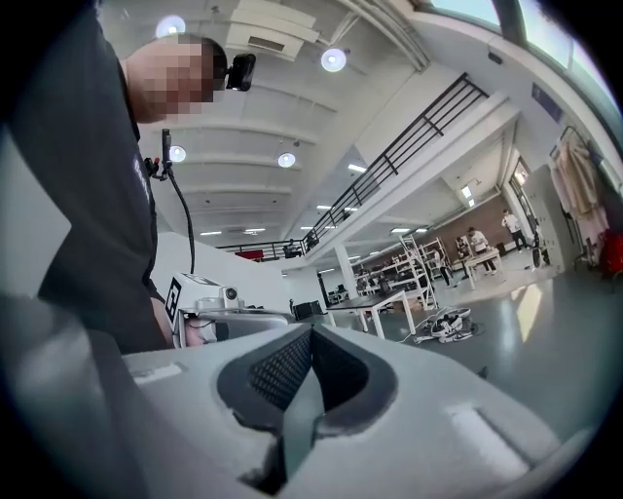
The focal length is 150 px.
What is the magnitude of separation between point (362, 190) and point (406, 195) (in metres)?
1.434

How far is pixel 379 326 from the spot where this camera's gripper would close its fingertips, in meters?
1.896

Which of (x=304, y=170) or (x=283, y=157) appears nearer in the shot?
(x=283, y=157)

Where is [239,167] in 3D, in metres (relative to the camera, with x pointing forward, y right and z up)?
(4.966, -2.890, 3.285)

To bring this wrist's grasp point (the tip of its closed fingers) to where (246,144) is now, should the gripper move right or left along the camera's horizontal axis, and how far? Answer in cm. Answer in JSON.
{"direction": "left", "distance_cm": 236.3}

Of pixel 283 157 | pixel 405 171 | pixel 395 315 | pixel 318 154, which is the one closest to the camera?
pixel 405 171

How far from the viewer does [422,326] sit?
192.7 cm

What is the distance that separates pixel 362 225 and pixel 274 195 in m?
4.915

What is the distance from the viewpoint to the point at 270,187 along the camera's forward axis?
6401 millimetres

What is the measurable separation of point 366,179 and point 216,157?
204.17 inches

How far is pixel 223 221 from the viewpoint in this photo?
725.2 centimetres

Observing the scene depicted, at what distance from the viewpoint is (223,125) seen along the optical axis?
326.8 cm

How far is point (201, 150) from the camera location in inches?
150.23

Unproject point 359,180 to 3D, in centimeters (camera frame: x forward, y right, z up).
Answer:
(380.5, 127.8, 196.9)

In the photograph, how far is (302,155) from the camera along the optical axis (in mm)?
5338

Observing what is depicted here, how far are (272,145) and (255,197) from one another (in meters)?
2.661

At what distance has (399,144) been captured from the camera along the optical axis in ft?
8.654

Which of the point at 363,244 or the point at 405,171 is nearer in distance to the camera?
the point at 405,171

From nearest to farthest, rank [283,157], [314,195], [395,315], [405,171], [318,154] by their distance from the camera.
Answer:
[405,171]
[395,315]
[283,157]
[318,154]
[314,195]

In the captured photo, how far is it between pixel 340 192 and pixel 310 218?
2438 mm

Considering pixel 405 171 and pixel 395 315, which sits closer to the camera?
pixel 405 171

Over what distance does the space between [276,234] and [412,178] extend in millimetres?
8471

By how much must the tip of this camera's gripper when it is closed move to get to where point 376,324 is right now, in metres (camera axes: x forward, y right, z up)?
(1.506, 0.763, -0.832)

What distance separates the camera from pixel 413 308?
2910 mm

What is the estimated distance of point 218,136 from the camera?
3639mm

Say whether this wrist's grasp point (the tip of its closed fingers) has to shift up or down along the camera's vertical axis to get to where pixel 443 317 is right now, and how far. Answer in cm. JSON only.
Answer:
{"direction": "down", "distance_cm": 89.6}

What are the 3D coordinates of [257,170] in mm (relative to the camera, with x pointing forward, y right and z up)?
(5370, -2303, 3310)
